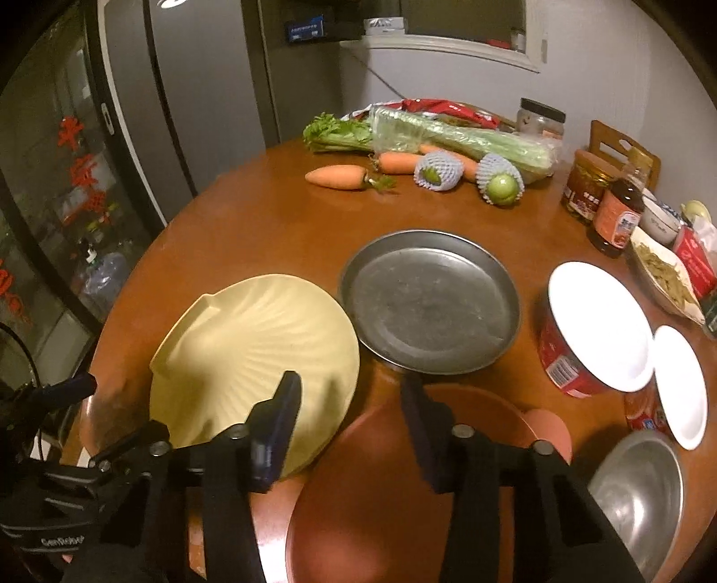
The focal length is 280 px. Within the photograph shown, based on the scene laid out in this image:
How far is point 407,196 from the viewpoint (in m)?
0.321

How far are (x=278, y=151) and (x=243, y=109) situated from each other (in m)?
0.421

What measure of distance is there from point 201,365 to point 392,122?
0.385m

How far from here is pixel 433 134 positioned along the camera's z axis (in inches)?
12.69

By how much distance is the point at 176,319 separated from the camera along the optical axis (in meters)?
0.218

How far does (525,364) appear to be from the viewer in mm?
174

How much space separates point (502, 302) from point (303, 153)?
0.426 metres

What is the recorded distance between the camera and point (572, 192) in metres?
0.286

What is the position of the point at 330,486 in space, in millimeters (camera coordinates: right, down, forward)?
(-12, 90, 118)

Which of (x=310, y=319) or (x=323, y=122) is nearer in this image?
(x=310, y=319)

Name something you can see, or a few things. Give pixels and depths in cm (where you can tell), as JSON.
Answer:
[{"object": "steel bowl", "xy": [645, 488]}, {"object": "grey metal plate", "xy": [429, 301], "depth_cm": 21.3}, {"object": "brown plate", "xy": [386, 484], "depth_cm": 12.8}, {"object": "cream shell-shaped plate", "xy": [256, 354], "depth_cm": 18.6}]

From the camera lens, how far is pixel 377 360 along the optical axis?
7.17 inches

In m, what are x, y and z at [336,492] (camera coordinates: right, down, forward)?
(-0.009, 0.095, 0.119)

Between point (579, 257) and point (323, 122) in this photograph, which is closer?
point (579, 257)

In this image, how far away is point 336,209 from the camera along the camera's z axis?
0.308m

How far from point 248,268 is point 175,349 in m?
0.108

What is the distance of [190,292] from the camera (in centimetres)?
23.8

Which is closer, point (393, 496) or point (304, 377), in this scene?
point (393, 496)
